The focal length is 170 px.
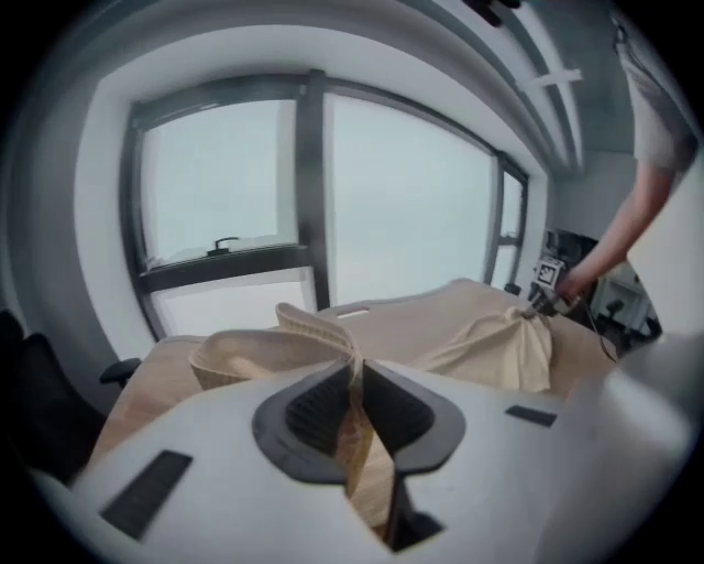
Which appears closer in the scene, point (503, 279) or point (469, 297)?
point (469, 297)

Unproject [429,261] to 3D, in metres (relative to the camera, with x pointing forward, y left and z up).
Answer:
(1.111, -0.545, 0.138)

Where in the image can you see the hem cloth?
(314, 337)

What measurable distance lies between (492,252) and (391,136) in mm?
1403

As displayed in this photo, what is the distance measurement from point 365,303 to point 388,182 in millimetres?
692

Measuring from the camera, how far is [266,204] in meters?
0.67

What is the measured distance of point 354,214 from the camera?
82.6cm

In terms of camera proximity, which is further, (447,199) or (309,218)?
(447,199)

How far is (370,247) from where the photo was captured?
915 millimetres

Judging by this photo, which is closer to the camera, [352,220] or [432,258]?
[352,220]

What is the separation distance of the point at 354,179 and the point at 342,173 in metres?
0.07

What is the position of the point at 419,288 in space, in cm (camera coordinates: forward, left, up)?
(115.2, -48.5, -5.1)

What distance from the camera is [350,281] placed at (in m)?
0.94

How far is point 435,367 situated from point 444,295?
0.40 meters

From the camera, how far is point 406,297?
2.057ft

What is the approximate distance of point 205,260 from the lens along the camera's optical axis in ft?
1.91

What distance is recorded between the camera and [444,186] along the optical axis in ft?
3.18

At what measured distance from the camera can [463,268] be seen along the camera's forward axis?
1.29 meters
